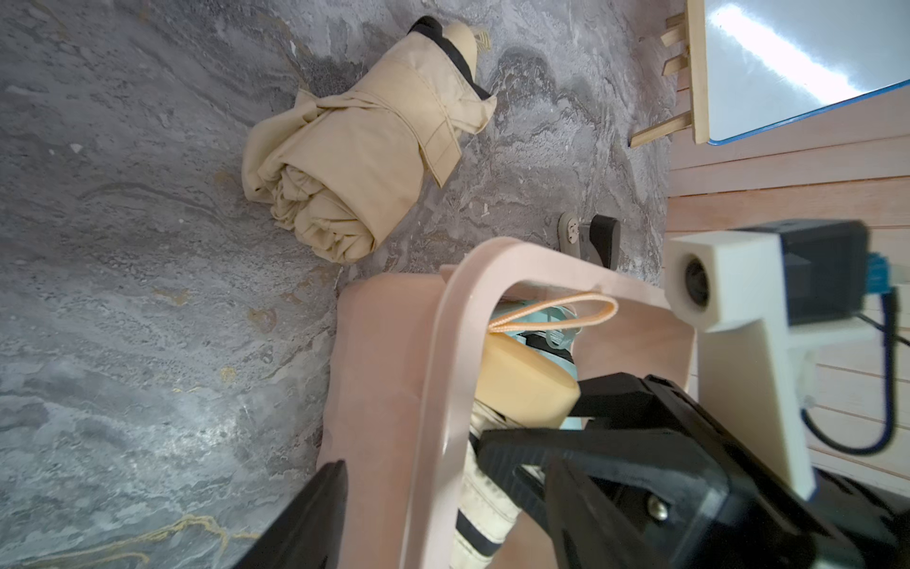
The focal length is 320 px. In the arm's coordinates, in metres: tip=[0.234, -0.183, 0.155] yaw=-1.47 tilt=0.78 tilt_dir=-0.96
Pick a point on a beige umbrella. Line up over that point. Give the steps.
Beige umbrella: at (364, 163)
Going straight down, the gripper lands at: (447, 471)
Error right in the image ≈ 0.018 m (as if seen from straight overhead; perspective puts the point's pixel left of the landing spot)
Error up in the image ≈ 0.101 m
Image right, in the arm's axes = (cos(yaw), sin(yaw)) = (cos(-1.47), sin(-1.47)) = (0.101, -0.995)
Image up, in the arm's axes = (-sin(yaw), cos(yaw)) = (0.995, 0.101)
Move = error right × image right + error up × image up = 0.018 × (0.101, -0.995) + 0.101 × (0.995, 0.101) = (0.102, -0.008) m
Goal = tip + move = (0.234, -0.183) + (0.102, -0.008) = (0.336, -0.191) m
Distance to move = √(0.102² + (-0.008)²) = 0.102 m
Already lined up (within 0.02 m)? 0.102 ≥ 0.02, so no
